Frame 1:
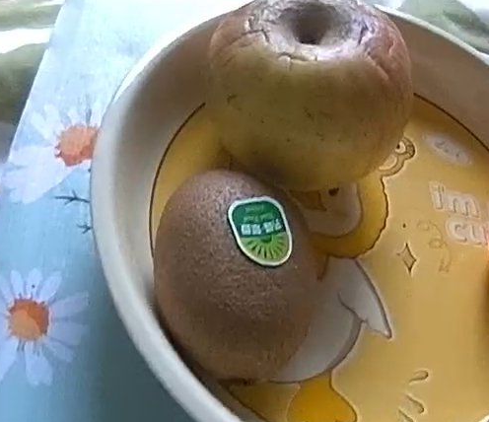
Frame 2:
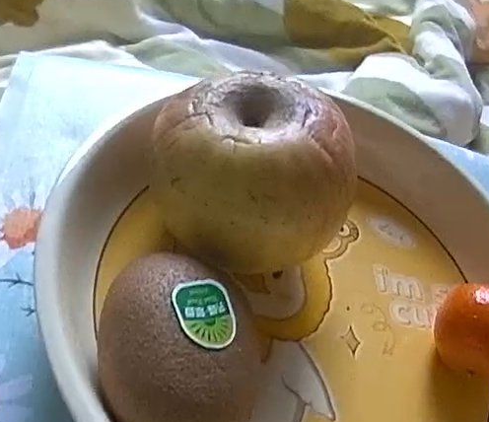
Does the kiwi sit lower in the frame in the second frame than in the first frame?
yes
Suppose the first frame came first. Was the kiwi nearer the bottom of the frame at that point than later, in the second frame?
no
